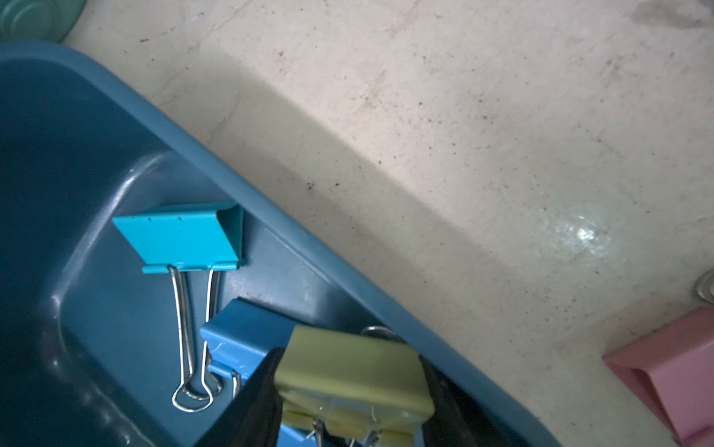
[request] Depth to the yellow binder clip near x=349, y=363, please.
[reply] It's 3.2 in away.
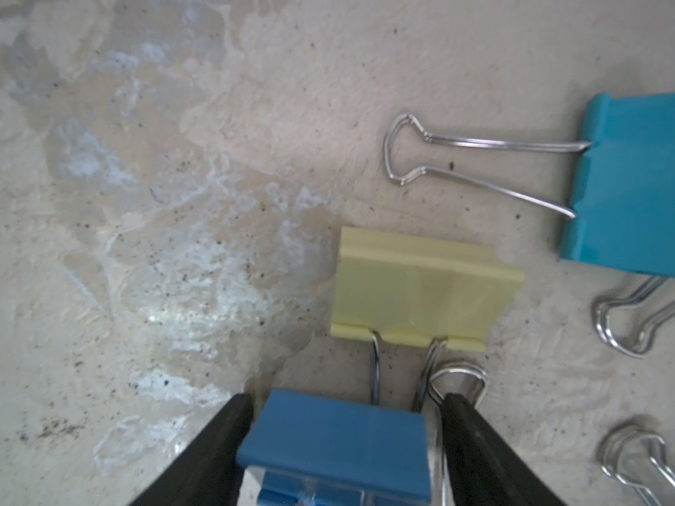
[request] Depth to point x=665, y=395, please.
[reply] It's 4.0 in away.
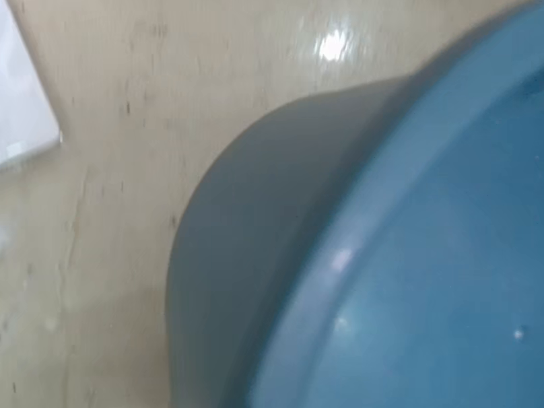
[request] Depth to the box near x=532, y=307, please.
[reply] It's 6.1 in away.
